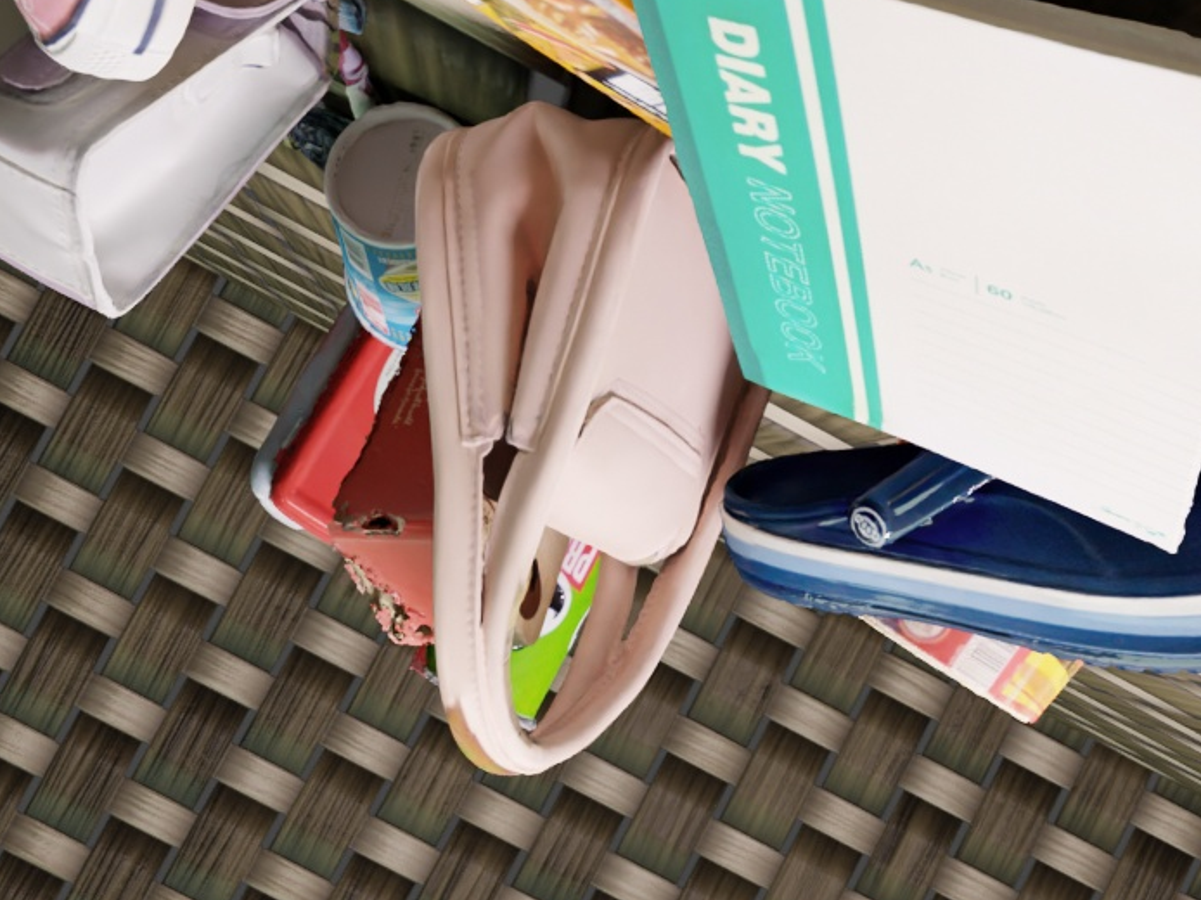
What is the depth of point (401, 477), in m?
0.633
